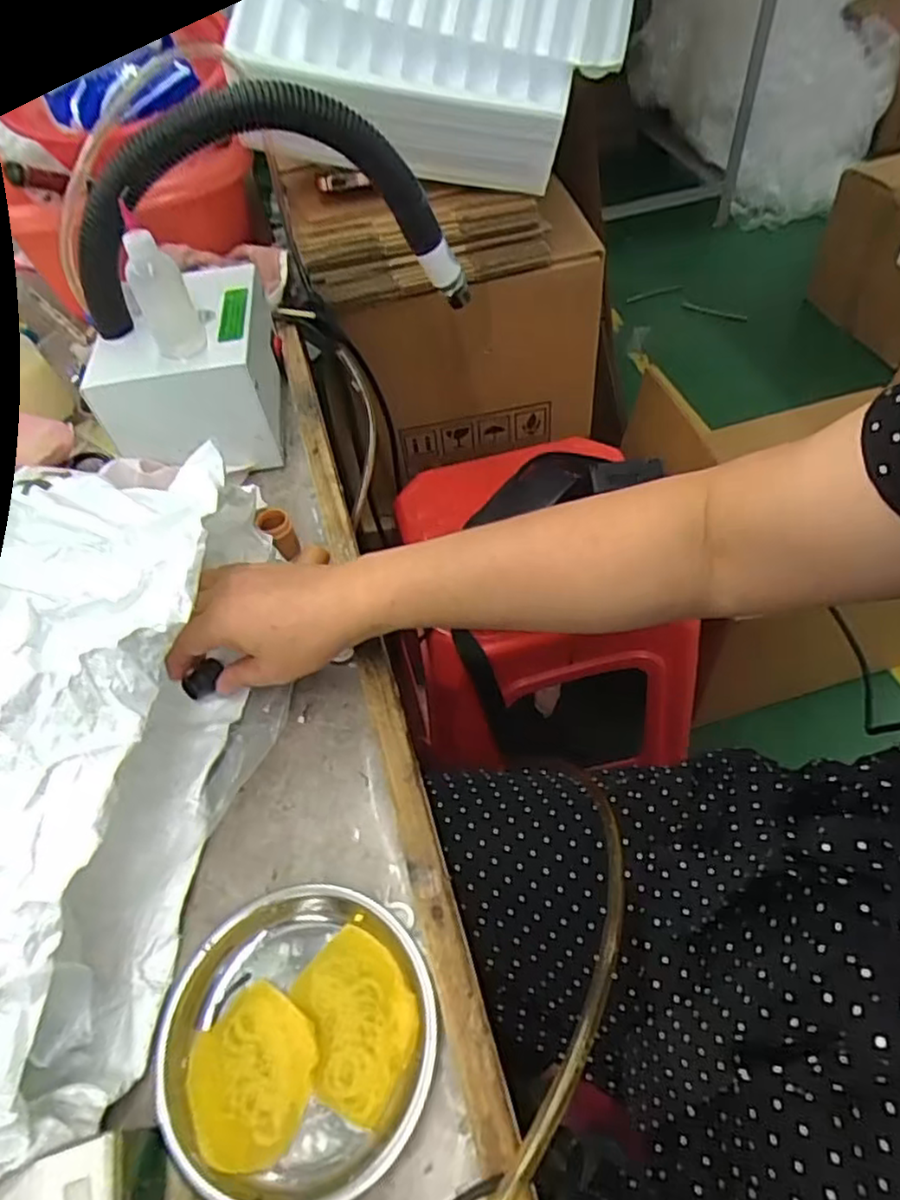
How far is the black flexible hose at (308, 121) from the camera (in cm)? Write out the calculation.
Edges: (78, 265), (443, 233)
Actual size ≈ 27.5 cm
Size in the image = √((443 - 78)² + (265 - 233)²) = 366 px
Focal length ≈ 690 px
Depth = focal length · actual size / size in the image = 690 · 27.5 / 366 = 51.8 cm
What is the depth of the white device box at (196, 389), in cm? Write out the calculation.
Edges: (230, 265), (230, 473)
Actual size ≈ 17.8 cm
Size in the image = 473 - 265 = 208 px
Depth = focal length · actual size / size in the image = 690 · 17.8 / 208 = 59.0 cm
